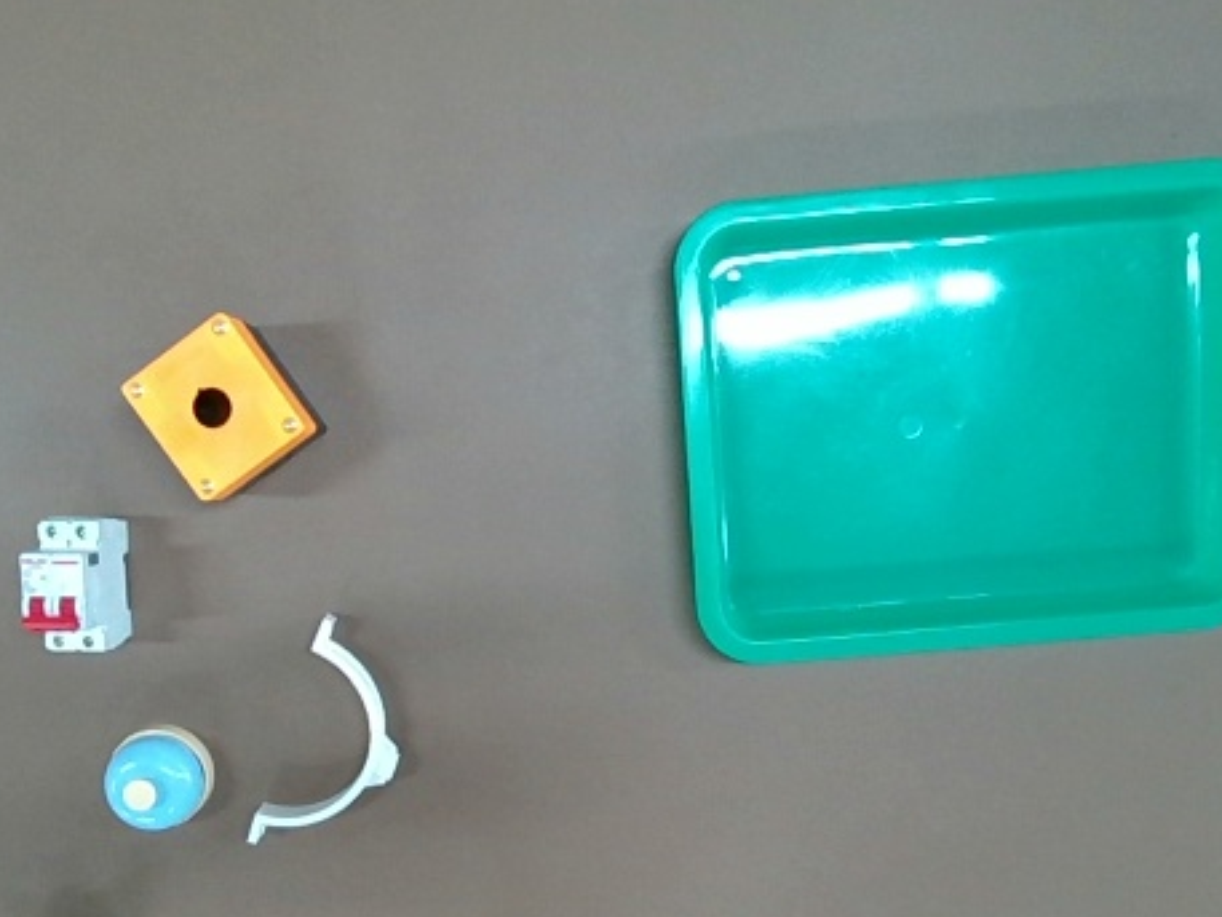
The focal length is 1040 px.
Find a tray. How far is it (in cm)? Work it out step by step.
Pixel: (980, 402)
Edges: (966, 182), (1004, 643)
Span in the image = sqrt((1004 - 966)**2 + (643 - 182)**2) = 463 px
Physical span ~ 26.4 cm
Distance from the camera = focal length * physical span / span in the image = 1040 * 26.4 / 463 = 59.3 cm
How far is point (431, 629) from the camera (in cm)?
64.5
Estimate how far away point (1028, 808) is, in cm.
65.1
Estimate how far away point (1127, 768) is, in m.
0.65
